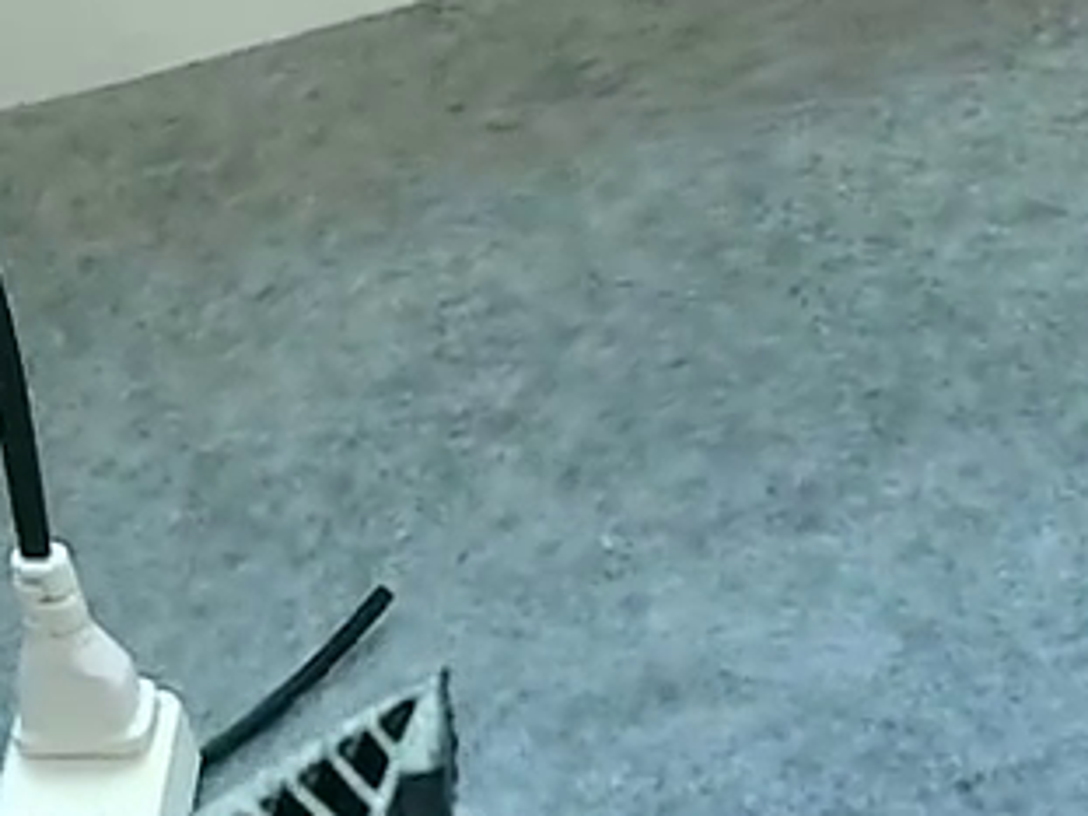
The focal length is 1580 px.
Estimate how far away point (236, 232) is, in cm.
40.1
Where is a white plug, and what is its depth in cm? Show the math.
Location: (99, 758)
Endpoints: (7, 749), (198, 772)
Apparent span = √((198 − 7)² + (772 − 749)²) = 192 px
True span ≈ 3.2 cm
Depth = focal length × true span / apparent span = 1580 × 3.2 / 192 = 26.3 cm
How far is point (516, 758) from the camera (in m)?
0.276
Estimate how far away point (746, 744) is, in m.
0.268
